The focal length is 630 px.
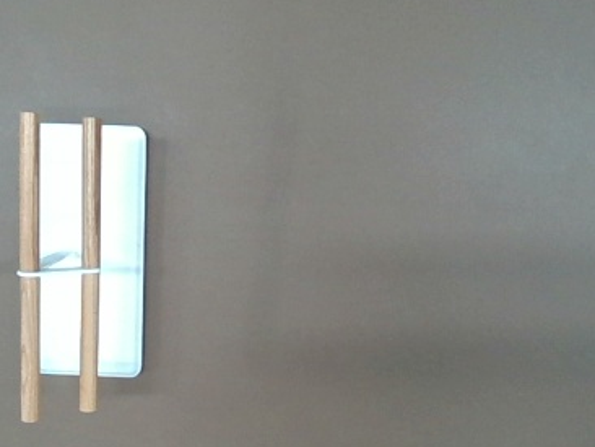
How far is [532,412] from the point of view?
0.653 metres

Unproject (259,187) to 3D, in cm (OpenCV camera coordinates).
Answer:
(-3.8, -3.3, 61.1)

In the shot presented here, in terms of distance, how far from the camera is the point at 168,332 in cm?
60.9

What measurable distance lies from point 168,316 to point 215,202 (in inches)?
4.77

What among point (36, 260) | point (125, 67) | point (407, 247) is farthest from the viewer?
point (407, 247)

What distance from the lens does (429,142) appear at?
2.051 ft

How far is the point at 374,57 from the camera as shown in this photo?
2.018 feet

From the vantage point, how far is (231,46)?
0.600 metres

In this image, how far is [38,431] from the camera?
0.601 metres

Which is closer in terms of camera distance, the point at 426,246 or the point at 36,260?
the point at 36,260

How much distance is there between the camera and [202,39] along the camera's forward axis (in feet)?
1.958

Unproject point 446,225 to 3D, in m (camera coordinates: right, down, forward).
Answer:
(0.142, 0.003, 0.632)

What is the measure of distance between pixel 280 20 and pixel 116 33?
153mm

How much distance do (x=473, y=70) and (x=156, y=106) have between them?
29.9 centimetres

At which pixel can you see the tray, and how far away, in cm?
(122, 243), 59.4 cm

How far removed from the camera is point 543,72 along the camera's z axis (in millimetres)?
633

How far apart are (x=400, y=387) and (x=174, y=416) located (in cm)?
23.0

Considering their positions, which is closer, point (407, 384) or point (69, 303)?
point (69, 303)
